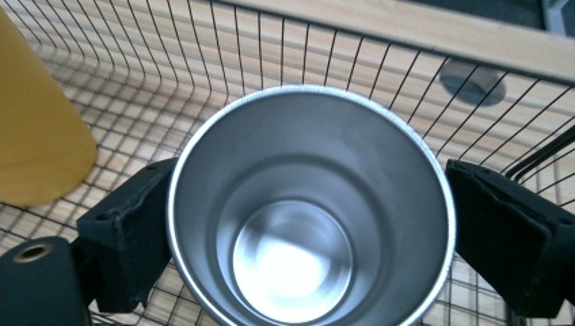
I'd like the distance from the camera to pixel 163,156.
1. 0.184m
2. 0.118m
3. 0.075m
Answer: 1
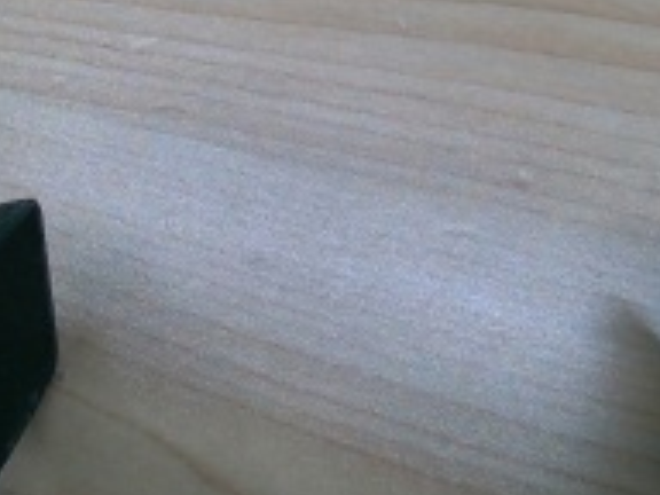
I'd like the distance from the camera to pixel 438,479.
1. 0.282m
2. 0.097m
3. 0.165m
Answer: 2
